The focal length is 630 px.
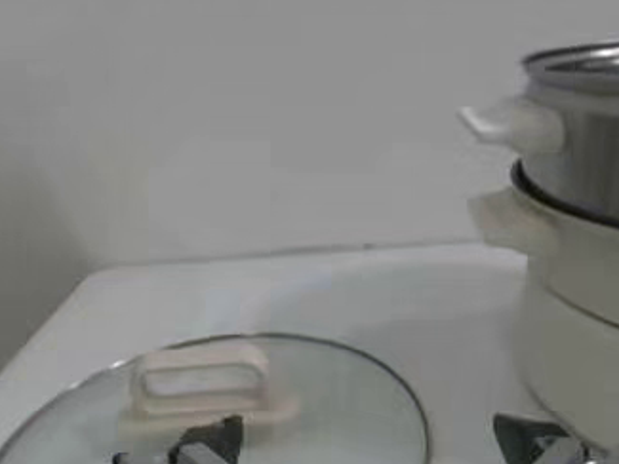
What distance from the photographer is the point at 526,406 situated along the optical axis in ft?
1.353

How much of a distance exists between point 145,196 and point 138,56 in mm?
147

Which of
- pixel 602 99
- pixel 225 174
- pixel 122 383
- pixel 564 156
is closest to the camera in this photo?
pixel 602 99

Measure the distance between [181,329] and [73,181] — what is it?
0.238m

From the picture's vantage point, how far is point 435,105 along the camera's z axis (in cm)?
65.8

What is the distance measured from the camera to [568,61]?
0.438 meters

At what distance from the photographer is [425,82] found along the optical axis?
2.132 feet

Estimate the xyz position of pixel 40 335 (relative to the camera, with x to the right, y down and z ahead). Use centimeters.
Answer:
(-24.8, 9.7, 58.3)

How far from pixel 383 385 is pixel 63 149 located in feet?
1.446

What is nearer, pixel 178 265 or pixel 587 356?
pixel 587 356

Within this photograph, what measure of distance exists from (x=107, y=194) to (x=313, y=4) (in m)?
0.298

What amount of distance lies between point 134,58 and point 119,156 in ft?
0.342

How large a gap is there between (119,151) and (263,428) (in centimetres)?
38.6

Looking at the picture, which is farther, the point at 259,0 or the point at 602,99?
the point at 259,0

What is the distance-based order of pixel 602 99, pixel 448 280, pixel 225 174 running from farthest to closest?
1. pixel 225 174
2. pixel 448 280
3. pixel 602 99

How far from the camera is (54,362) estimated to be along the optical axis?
1.748ft

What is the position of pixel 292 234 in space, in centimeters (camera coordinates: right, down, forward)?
(-1.9, 0.4, 70.9)

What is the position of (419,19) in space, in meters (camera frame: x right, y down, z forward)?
(0.110, -0.209, 0.631)

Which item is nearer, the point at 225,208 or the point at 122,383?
the point at 122,383

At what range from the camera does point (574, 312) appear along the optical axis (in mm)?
349

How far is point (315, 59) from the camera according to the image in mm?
647

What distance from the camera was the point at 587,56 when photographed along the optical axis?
45.0cm

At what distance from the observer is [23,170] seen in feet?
2.275
